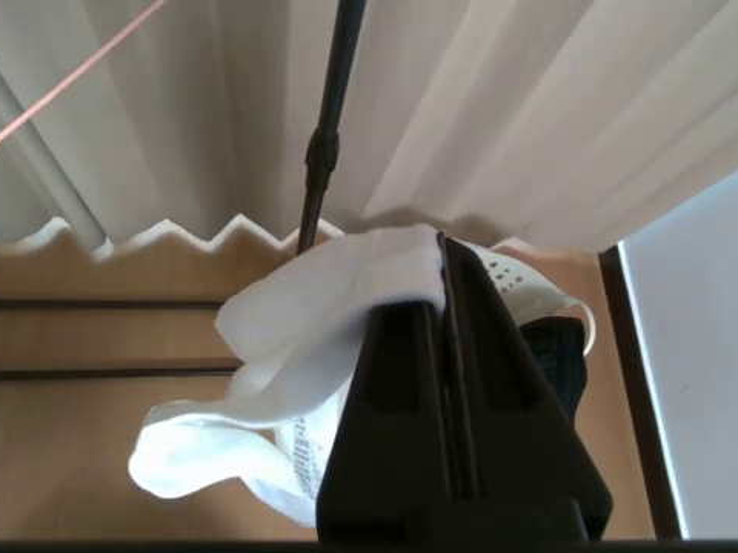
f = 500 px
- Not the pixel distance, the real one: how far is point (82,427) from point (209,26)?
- approximately 89.5 cm
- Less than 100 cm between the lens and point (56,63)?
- yes
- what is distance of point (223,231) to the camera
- approximately 134.6 cm
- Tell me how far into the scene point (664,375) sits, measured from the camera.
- approximately 128.5 cm
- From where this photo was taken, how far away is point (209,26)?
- approximately 75.1 cm
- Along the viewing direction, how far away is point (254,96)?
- approximately 87.1 cm
